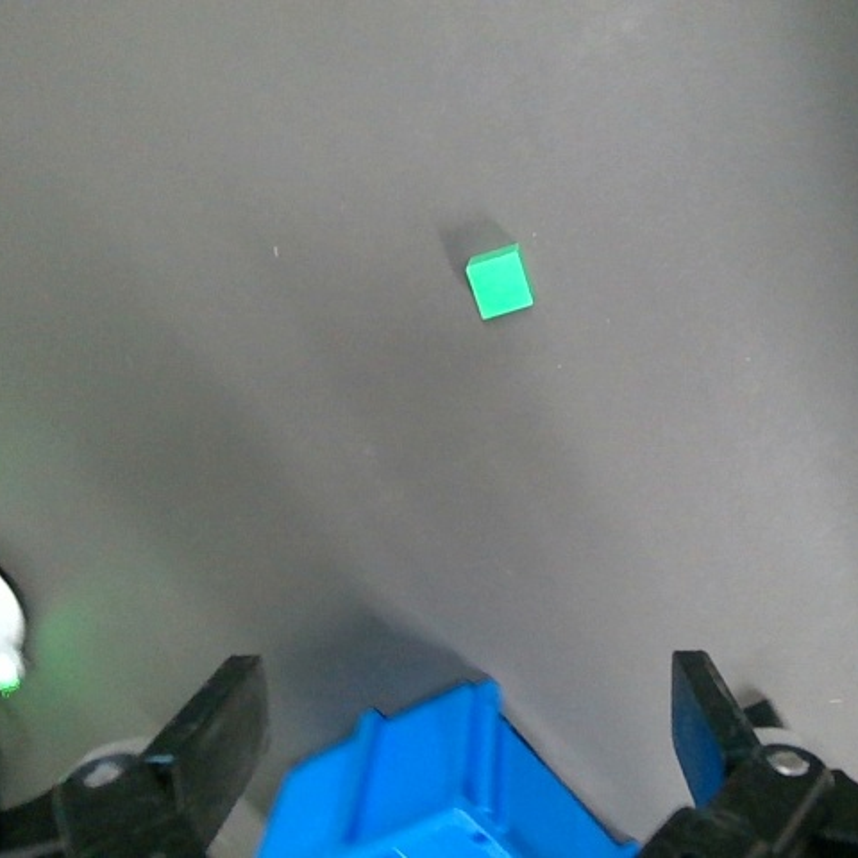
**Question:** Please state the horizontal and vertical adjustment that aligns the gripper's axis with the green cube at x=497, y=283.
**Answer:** 0.2 cm left / 13.8 cm up

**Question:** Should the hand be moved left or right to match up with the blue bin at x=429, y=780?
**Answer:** left

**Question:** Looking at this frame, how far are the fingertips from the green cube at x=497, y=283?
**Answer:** 34.1 cm

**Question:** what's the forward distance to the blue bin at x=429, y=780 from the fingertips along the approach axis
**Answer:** 36.7 cm

